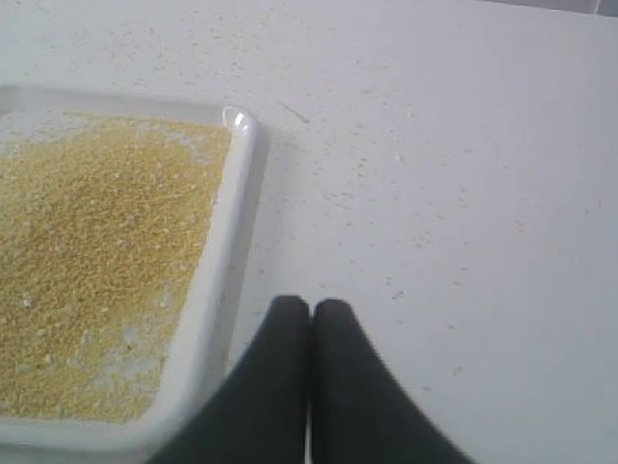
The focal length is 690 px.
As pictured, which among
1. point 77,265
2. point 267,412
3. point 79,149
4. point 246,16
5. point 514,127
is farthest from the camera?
point 246,16

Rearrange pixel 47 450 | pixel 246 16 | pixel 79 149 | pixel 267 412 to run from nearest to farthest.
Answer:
pixel 267 412 → pixel 47 450 → pixel 79 149 → pixel 246 16

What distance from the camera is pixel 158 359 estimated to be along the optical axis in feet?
1.048

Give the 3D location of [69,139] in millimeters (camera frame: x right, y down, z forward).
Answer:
(-153, -59, 440)

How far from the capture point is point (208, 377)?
1.035 ft

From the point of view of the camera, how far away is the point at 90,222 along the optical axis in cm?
37.8

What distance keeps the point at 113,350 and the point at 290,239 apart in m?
0.113

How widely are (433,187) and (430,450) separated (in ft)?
1.199

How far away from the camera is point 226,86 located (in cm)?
51.3

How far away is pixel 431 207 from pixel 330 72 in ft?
0.573

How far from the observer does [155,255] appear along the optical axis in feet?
1.198

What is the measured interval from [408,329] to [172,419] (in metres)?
0.118

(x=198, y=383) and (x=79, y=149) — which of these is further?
(x=79, y=149)

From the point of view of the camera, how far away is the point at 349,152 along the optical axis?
0.456 m

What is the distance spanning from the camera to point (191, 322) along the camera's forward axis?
0.334 metres

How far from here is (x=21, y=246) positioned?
36.0 cm

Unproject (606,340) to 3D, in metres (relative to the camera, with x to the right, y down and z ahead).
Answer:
(0.145, 0.052, 0.347)

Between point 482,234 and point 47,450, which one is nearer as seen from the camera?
point 47,450

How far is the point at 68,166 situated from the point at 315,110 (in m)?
0.176

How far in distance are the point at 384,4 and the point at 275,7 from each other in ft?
0.351

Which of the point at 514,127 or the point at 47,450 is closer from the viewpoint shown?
the point at 47,450

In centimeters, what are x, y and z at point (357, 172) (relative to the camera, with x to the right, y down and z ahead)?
(3.1, -3.8, 44.0)

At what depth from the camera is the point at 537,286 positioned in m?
0.372
